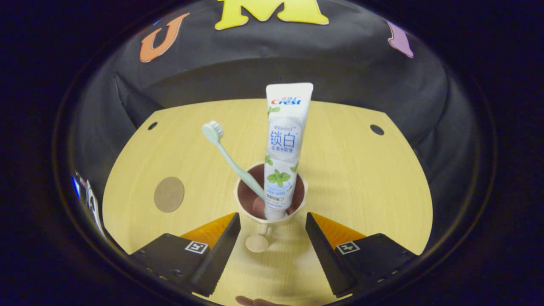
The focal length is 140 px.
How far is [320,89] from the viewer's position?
1.237ft

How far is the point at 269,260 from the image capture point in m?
0.165

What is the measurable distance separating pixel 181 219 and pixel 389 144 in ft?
1.804

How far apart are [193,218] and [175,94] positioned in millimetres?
559

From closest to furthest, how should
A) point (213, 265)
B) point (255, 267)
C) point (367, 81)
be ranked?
point (213, 265) → point (255, 267) → point (367, 81)

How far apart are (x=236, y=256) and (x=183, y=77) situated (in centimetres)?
63.5

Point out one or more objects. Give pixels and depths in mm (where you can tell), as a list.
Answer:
- wooden desk (361, 178): 238 mm
- round brown coaster (168, 194): 229 mm
- pale green toothbrush (229, 159)
- white toothpaste tube (282, 144)
- beige cup (255, 199)

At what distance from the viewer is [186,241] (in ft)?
0.234

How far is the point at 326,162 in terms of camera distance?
0.869ft

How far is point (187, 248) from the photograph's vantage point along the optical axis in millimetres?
63

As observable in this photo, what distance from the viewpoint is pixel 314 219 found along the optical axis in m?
0.126

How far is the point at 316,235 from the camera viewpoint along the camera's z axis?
104mm

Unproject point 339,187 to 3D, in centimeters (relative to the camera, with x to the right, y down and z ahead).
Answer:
(12.5, 4.3, 23.1)

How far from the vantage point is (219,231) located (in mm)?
103

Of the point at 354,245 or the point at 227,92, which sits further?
the point at 227,92

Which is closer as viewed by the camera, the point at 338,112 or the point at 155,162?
the point at 155,162

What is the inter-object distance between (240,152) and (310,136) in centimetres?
16.3

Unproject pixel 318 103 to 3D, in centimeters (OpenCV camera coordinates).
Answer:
(15.6, -23.3, 40.1)
